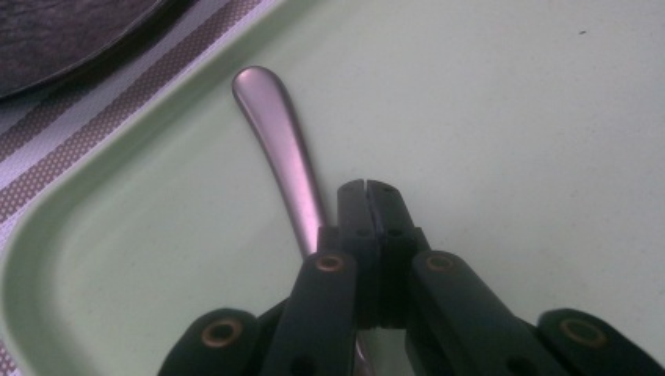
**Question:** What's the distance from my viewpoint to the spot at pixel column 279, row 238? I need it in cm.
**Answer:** 11.5 cm

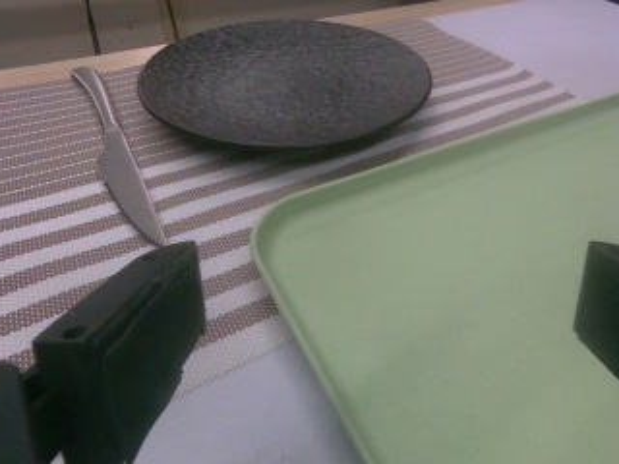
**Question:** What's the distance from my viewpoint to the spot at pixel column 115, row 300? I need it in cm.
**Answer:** 7.2 cm

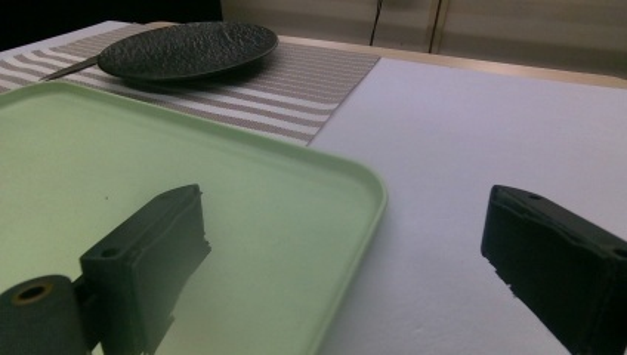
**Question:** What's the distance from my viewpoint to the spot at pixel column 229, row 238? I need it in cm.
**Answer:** 18.2 cm

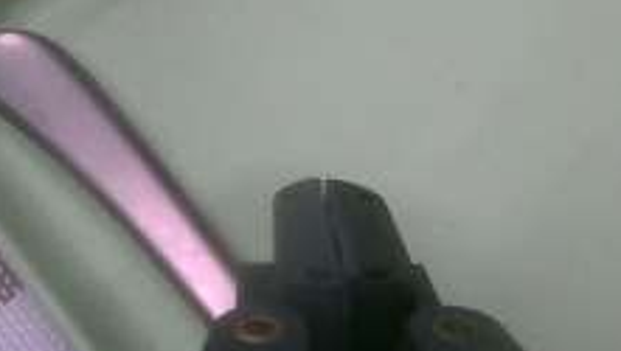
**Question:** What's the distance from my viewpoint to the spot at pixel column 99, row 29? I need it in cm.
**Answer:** 12.7 cm

